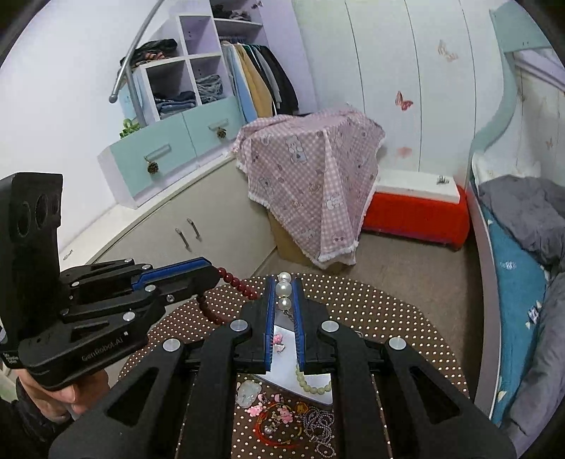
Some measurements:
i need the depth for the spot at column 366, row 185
119.1 centimeters
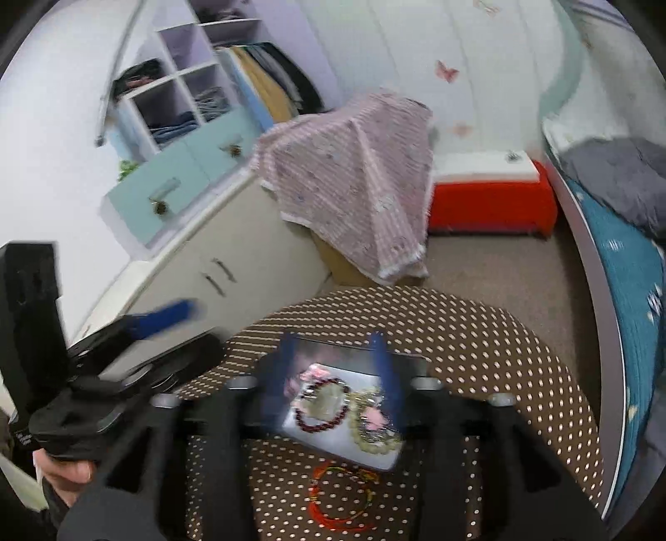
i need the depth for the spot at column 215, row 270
84.8 centimeters
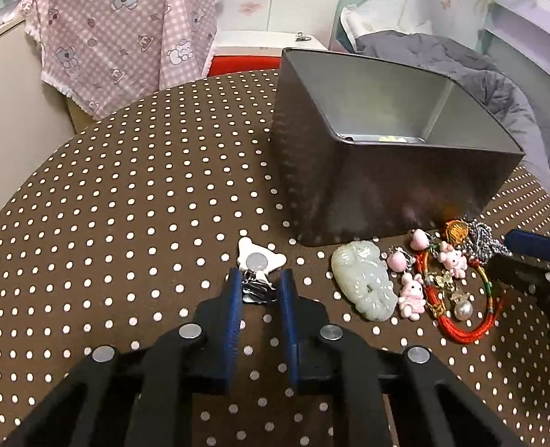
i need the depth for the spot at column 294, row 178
14.7 centimeters
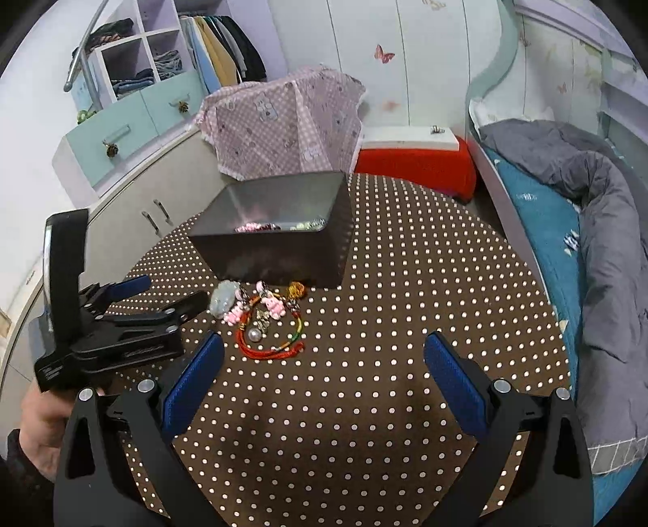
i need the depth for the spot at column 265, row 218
30.6 centimeters
